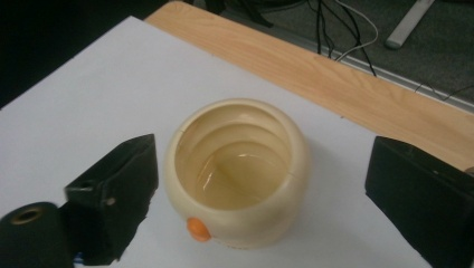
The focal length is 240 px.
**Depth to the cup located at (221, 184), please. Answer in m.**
0.249 m.

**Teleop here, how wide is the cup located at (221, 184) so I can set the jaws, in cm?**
9.5 cm.

